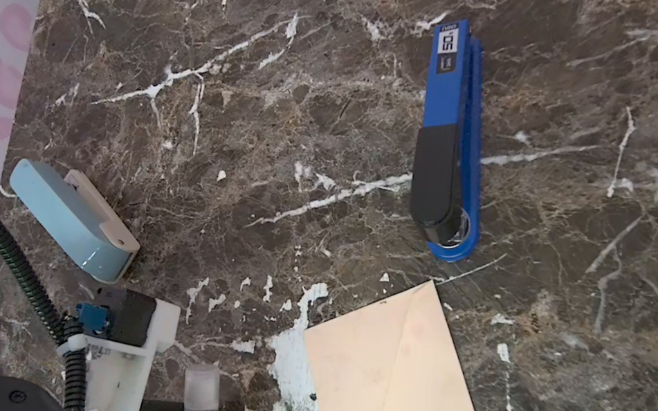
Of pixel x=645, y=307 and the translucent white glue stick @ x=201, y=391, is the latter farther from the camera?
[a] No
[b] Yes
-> [b] Yes
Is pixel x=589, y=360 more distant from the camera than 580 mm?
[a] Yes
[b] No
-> [b] No
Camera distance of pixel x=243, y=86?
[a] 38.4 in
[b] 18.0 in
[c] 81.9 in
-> [b] 18.0 in
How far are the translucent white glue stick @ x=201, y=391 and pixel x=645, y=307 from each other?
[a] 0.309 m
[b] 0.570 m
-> [a] 0.309 m
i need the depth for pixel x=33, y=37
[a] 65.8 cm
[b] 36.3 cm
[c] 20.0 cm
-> [a] 65.8 cm
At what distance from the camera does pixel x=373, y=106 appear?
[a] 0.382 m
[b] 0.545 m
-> [a] 0.382 m
